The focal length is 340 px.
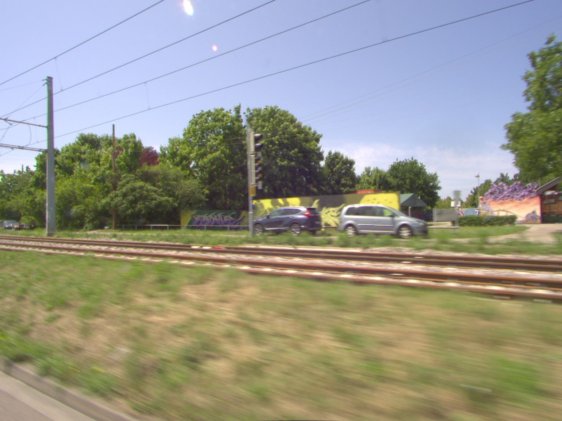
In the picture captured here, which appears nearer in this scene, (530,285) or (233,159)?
(530,285)

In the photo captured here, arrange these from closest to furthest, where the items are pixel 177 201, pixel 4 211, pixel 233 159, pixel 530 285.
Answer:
1. pixel 530 285
2. pixel 177 201
3. pixel 233 159
4. pixel 4 211

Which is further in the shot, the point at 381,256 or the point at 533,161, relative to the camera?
the point at 533,161

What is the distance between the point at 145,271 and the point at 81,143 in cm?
5386

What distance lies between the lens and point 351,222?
669 inches

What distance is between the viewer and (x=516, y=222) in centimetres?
3181

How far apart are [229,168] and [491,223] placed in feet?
94.9

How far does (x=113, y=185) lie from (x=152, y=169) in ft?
14.0

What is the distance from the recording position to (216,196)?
151 feet

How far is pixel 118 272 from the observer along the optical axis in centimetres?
580

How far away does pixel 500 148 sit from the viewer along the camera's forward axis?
71.9 feet

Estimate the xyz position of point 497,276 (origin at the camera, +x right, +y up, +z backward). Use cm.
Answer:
(394, -116, -605)

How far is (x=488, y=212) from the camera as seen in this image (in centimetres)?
3976

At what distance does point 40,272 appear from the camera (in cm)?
619

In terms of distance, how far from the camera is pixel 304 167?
145 ft

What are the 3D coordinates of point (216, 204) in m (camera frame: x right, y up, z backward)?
(-7.73, 0.72, -41.94)

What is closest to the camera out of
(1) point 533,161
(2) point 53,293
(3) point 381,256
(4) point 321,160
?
(2) point 53,293

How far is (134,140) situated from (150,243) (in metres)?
23.3

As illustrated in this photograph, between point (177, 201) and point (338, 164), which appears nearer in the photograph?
point (177, 201)

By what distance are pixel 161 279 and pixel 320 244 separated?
26.0 ft

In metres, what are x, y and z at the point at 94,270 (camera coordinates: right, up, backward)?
(-3.19, -1.00, -6.09)

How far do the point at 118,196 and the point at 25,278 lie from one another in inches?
1172

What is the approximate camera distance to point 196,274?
5.04 metres
